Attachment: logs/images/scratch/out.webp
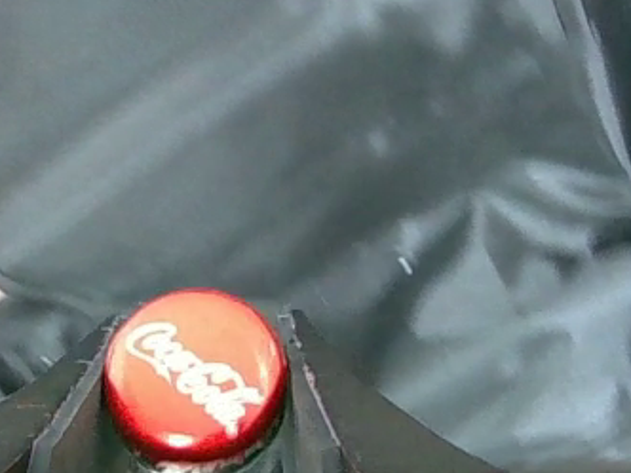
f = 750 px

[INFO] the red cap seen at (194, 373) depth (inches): 4.2
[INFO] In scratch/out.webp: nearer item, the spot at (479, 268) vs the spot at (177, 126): spot at (177, 126)
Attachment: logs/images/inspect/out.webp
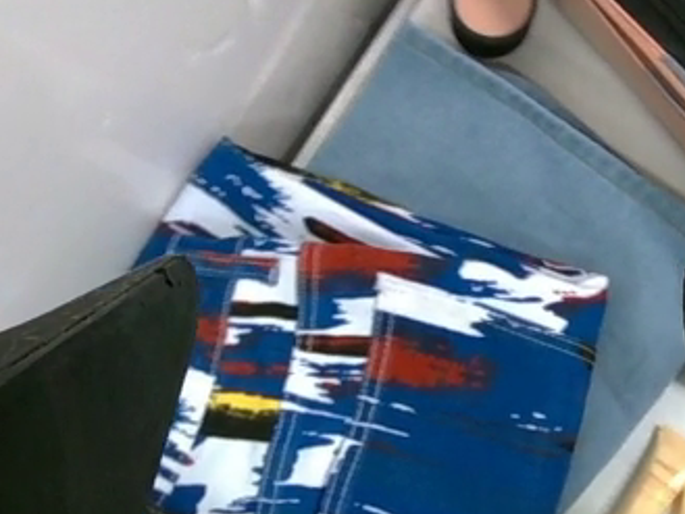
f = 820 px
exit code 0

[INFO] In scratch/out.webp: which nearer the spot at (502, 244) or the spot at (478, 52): spot at (478, 52)
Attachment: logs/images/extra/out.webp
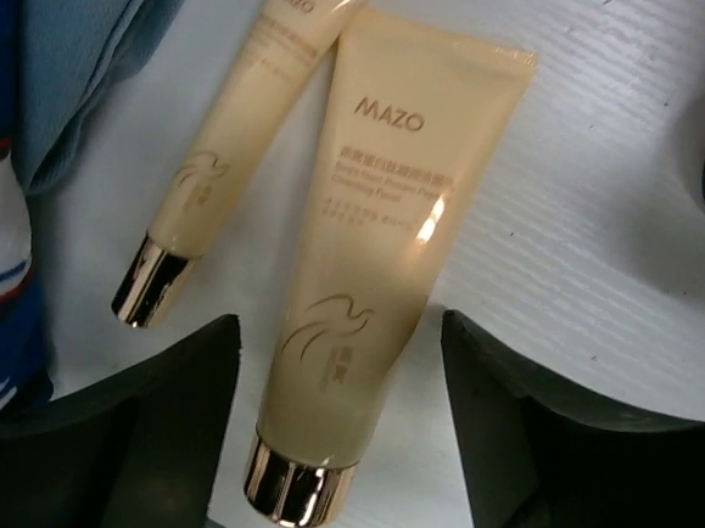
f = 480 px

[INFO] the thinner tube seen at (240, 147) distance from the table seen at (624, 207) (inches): 4.3
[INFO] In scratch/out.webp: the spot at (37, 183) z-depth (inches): 11.4
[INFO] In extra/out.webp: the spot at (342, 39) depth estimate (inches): 5.1
